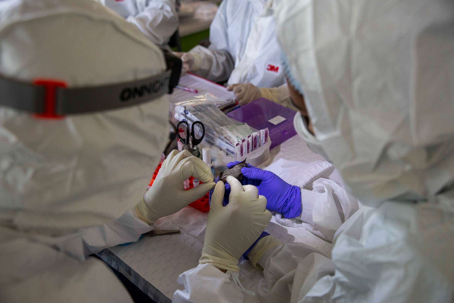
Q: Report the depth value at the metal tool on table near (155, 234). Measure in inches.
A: ~31.3 inches
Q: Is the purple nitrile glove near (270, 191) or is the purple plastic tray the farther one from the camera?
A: the purple plastic tray
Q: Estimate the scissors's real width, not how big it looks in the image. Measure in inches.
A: ~2.3 inches
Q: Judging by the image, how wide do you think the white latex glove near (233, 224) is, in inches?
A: ~3.8 inches
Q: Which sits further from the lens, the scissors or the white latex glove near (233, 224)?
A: the scissors
